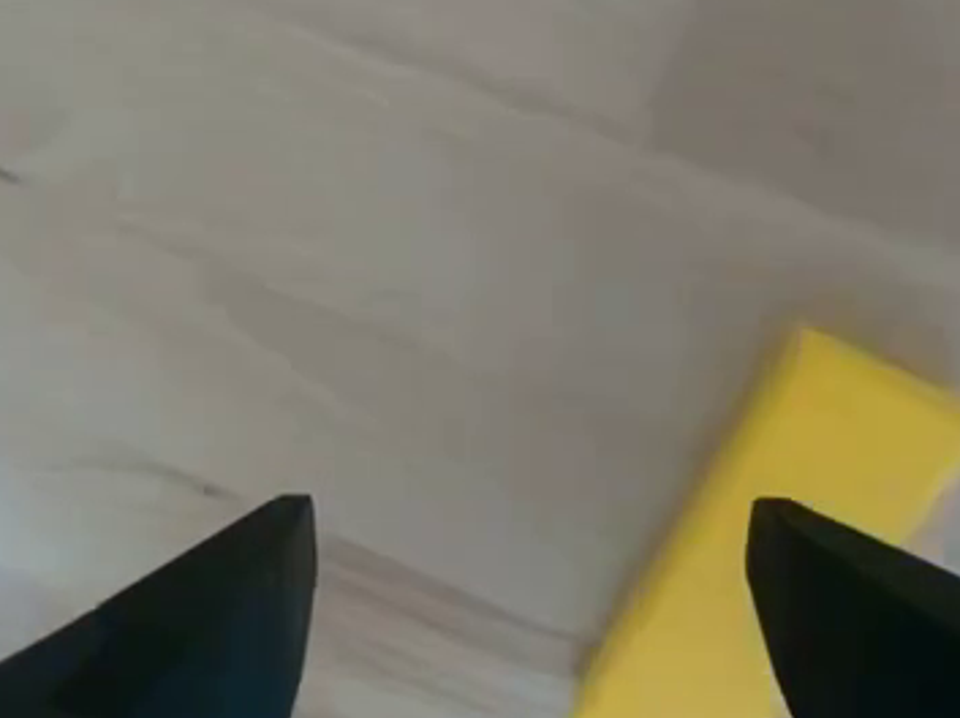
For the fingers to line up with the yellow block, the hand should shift 4.7 cm to the right.
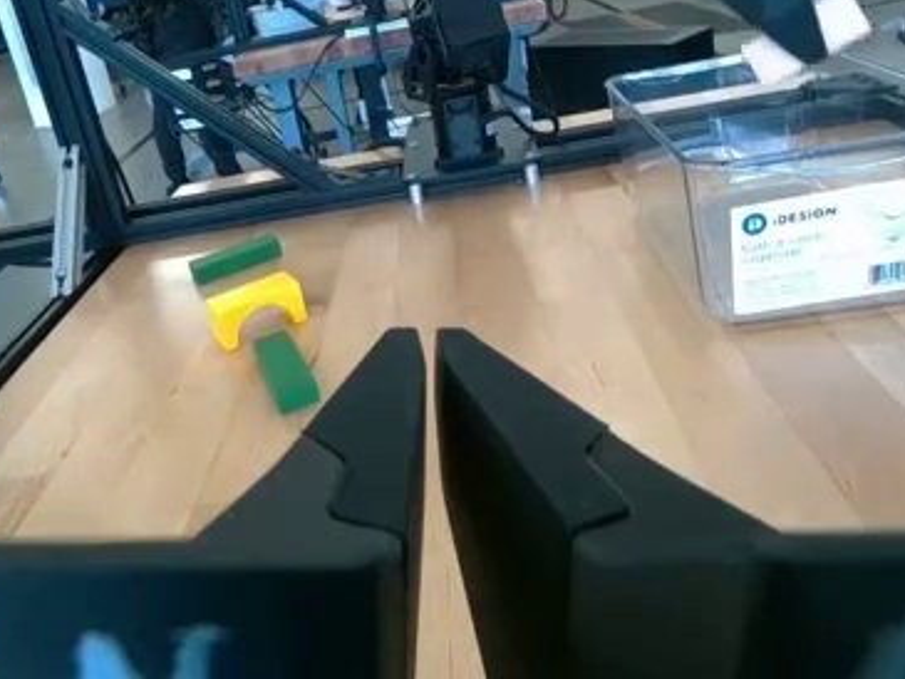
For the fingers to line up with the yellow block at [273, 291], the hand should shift 7.1 cm to the left.
